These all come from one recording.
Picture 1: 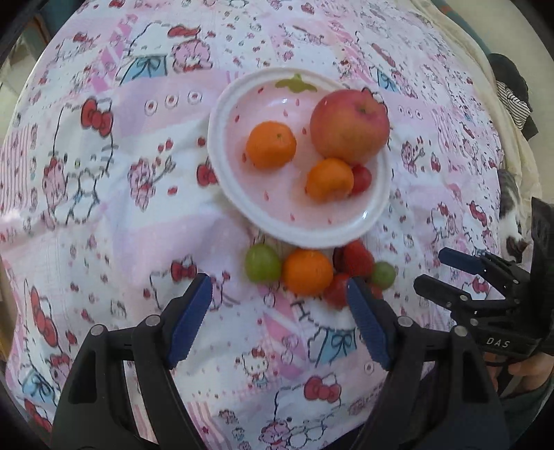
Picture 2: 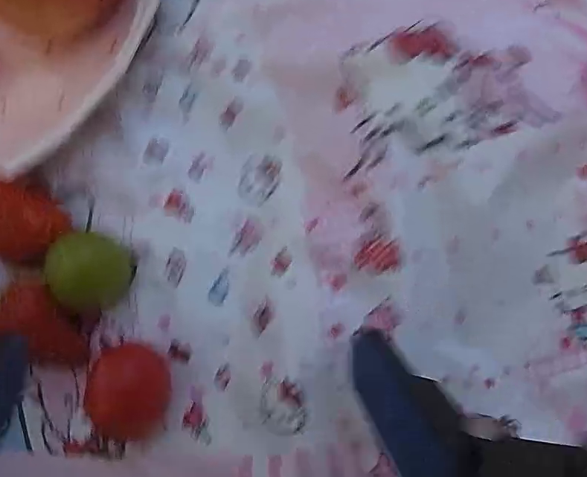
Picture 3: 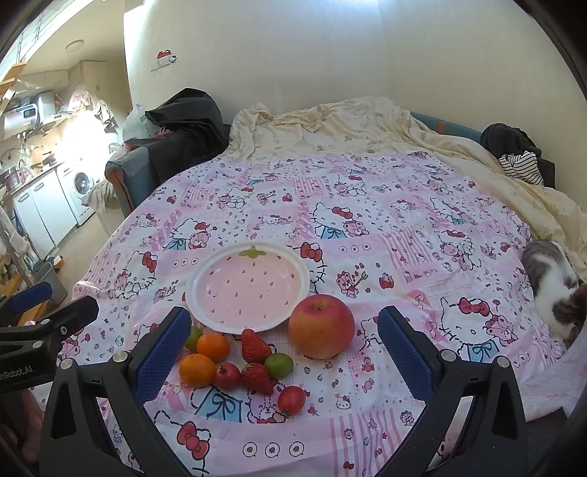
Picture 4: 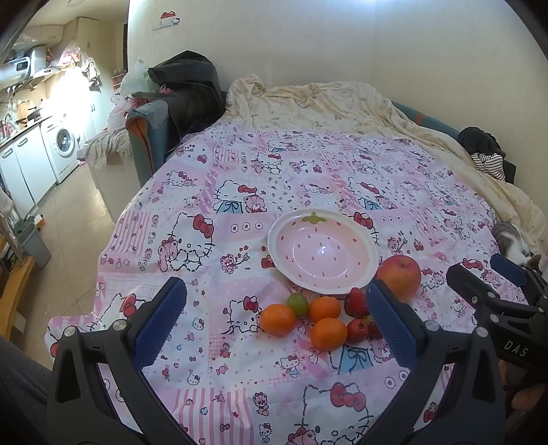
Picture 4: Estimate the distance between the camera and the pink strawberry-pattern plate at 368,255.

around 353 millimeters

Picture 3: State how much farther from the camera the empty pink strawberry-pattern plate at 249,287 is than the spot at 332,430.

around 211 millimeters

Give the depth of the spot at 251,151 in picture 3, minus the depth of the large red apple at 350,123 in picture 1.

985 millimeters

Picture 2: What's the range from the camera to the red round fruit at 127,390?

around 137 millimeters

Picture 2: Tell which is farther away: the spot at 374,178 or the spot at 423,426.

the spot at 374,178

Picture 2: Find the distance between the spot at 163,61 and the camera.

around 184 millimeters

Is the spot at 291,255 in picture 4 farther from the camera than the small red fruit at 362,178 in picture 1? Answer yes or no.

yes

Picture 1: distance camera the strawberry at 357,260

around 179 millimeters

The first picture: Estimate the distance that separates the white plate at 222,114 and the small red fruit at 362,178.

around 148 millimeters

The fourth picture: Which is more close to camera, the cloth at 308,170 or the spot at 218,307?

the spot at 218,307

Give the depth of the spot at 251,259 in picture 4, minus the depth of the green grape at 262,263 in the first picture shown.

174 millimeters

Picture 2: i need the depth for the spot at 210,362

around 154 millimeters

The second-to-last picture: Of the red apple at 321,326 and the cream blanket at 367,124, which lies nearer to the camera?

the red apple

